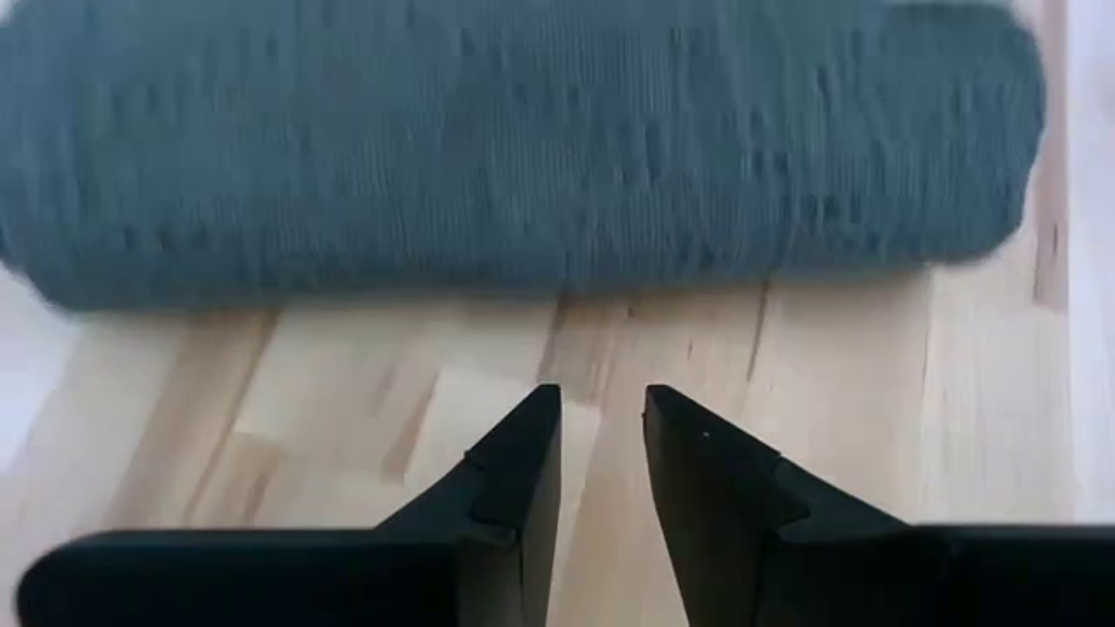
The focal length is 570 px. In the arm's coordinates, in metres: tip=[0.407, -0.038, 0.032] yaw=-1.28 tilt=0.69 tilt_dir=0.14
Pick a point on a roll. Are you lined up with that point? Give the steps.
Roll: pixel (521, 148)
Where the gripper would land, going straight down: (579, 434)
Gap right in the picture ≈ -0.019 m
Gap up in the picture ≈ 0.056 m
Picture right, in the arm's axes = (cos(yaw), sin(yaw)) = (cos(-1.28), sin(-1.28)) = (0.287, -0.958)
Picture up, in the arm's axes = (-sin(yaw), cos(yaw)) = (0.958, 0.287)
Move = gap right * picture right + gap up * picture up = -0.019 * (0.287, -0.958) + 0.056 * (0.958, 0.287) = (0.048, 0.034) m
New position = tip + move = (0.407, -0.038) + (0.048, 0.034) = (0.455, -0.004) m
Length of the move = sqrt(0.048^2 + 0.034^2) = 0.059 m
Lined up (within 0.02 m)? 0.059 >= 0.02, so no
